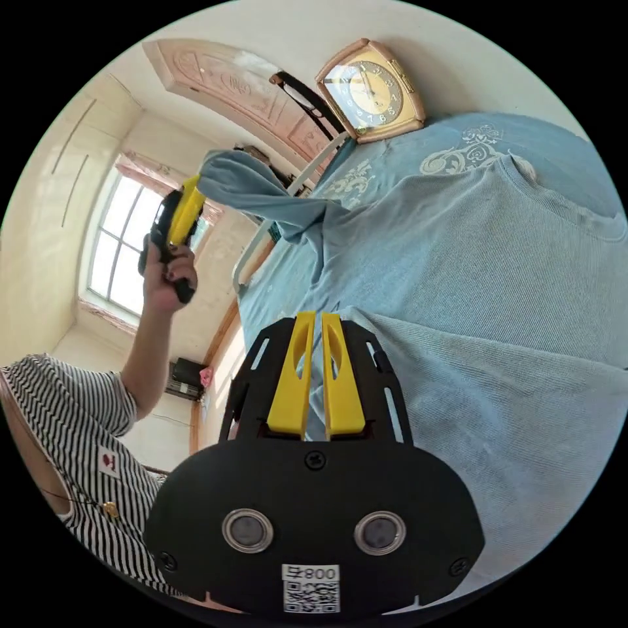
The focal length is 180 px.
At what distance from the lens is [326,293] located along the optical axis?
1.093 ft

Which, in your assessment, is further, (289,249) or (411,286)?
(289,249)

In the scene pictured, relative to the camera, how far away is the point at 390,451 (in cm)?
4.5

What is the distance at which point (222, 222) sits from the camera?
2.371 meters

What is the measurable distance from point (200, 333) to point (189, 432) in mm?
1965

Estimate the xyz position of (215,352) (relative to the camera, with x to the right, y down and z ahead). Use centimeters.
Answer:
(-199.2, 69.9, 336.6)

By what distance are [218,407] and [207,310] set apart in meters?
1.744

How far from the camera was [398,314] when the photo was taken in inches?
8.45

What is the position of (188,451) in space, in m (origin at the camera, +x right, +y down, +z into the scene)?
(-2.247, 2.392, 2.291)

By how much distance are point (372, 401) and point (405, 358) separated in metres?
0.142

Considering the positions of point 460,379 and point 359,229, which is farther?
point 359,229

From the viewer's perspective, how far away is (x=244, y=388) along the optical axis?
0.071 metres

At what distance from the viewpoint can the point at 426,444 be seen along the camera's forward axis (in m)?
0.131

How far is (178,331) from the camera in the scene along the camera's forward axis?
9.761 feet

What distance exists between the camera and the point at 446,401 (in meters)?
0.135

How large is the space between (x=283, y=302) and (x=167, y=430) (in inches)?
149.32

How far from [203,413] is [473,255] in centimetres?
385.3

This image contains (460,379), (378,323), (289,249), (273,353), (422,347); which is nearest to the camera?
(273,353)

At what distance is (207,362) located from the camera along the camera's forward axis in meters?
3.432

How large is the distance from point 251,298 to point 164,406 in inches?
147.15

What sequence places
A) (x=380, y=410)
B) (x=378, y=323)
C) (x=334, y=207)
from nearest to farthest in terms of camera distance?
(x=380, y=410)
(x=378, y=323)
(x=334, y=207)

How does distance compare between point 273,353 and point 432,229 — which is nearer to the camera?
point 273,353

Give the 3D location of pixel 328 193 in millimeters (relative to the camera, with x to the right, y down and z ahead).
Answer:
(55, -448, 571)
